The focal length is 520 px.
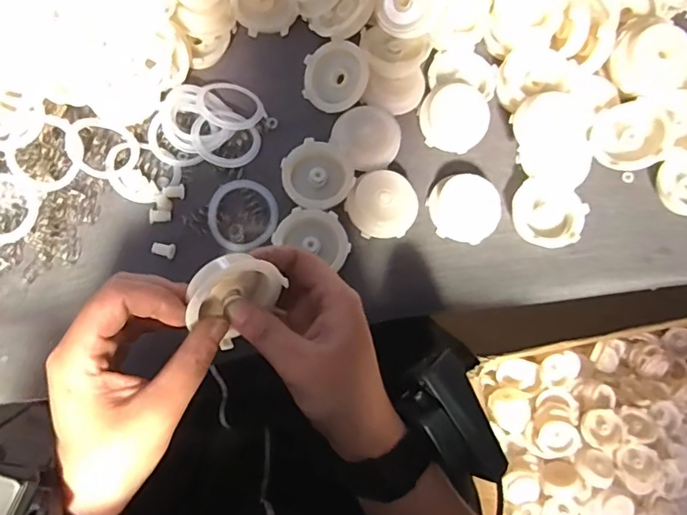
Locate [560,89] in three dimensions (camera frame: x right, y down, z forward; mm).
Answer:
(171, -134, 430)

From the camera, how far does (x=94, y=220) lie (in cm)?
37.9

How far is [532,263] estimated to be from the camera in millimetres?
411

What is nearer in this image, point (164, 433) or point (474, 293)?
point (164, 433)

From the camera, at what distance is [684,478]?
2.660 feet

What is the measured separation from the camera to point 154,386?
0.236 m

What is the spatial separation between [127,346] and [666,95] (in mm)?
433

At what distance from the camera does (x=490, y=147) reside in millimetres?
433

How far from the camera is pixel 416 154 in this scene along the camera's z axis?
0.427m

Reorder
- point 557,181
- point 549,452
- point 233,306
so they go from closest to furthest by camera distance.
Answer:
point 233,306, point 557,181, point 549,452

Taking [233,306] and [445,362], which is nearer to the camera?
[233,306]

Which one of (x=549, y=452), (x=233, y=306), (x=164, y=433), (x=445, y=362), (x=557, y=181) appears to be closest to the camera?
(x=164, y=433)

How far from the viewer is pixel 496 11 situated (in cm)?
44.1

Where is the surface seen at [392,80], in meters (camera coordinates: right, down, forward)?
(0.037, -0.140, 0.413)

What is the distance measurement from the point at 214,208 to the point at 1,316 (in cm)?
17.8

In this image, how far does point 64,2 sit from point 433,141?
0.304 meters

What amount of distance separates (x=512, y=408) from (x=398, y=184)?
0.531 metres

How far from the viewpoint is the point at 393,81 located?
1.355ft

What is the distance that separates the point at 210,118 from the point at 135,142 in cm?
6.2

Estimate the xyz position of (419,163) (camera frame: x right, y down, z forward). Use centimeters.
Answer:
(6.0, -7.6, 42.5)

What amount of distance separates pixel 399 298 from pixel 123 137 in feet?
0.822

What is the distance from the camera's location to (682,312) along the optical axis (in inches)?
29.82

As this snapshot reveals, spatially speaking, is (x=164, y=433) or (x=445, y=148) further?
(x=445, y=148)
